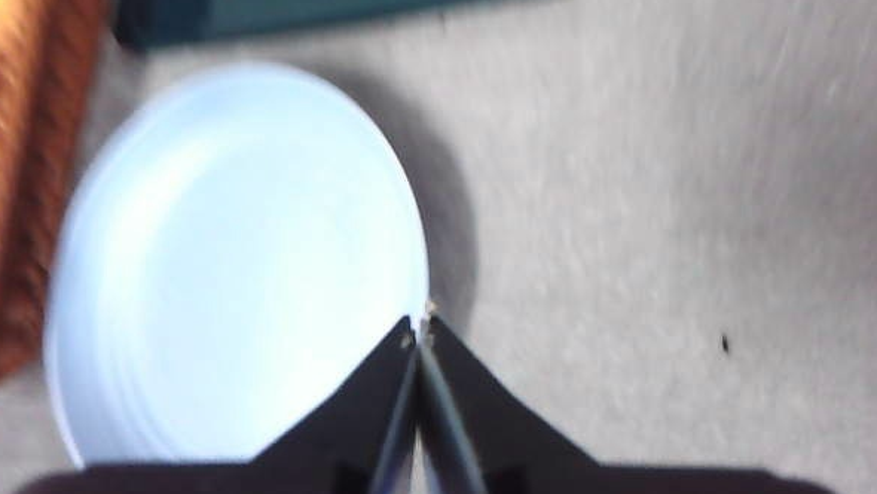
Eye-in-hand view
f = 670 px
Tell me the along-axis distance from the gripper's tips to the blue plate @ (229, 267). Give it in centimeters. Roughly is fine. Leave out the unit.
17
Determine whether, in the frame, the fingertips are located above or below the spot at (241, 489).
above
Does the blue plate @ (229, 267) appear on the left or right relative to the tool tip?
left
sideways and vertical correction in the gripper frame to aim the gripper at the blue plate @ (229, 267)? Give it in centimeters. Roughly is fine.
left by 9; down by 6
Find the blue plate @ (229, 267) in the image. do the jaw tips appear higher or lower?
lower
